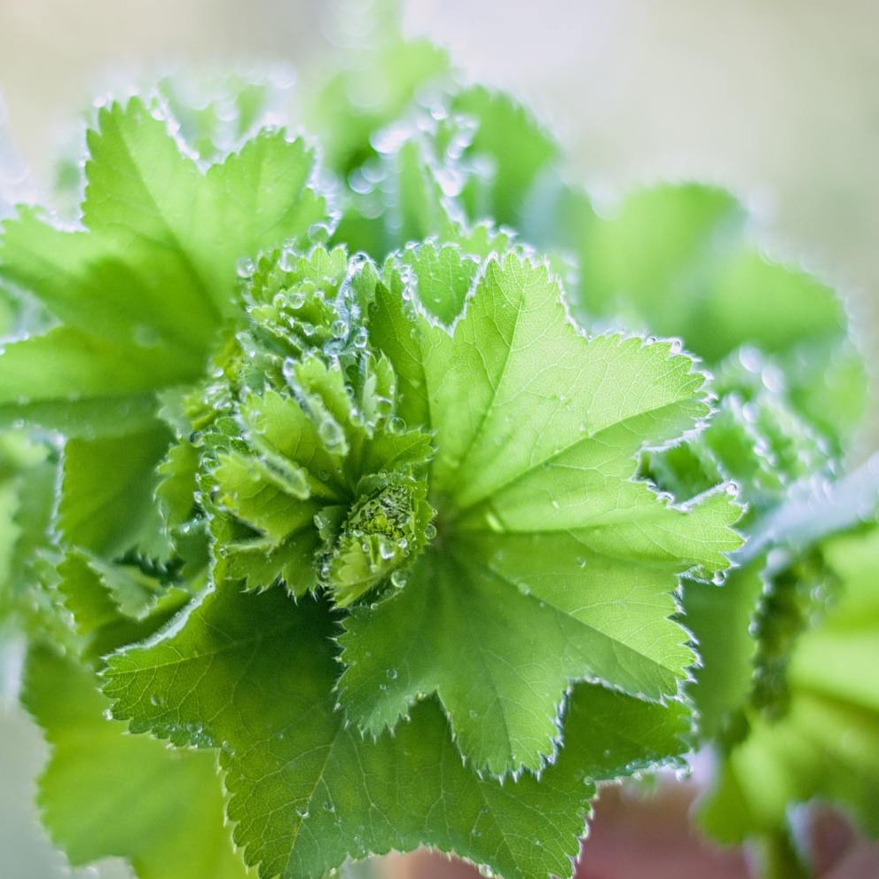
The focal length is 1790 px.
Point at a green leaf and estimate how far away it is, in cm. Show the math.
Pixel: (348, 773)
Edge pixels: (108, 680), (587, 812)
Span in pixels = √((587 − 108)² + (812 − 680)²) = 497 px
Physical span ≈ 5.2 cm
Distance from the camera = focal length × physical span ÷ span in pixels = 1790 × 5.2 ÷ 497 = 18.7 cm
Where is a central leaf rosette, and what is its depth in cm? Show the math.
Pixel: (464, 491)
Edge pixels: (260, 268), (663, 699)
Span in pixels = √((663 − 260)² + (699 − 268)²) = 590 px
Physical span ≈ 6.1 cm
Distance from the camera = focal length × physical span ÷ span in pixels = 1790 × 6.1 ÷ 590 = 18.5 cm
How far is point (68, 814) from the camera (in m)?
0.214
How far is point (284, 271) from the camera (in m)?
0.183
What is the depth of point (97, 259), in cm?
20.0
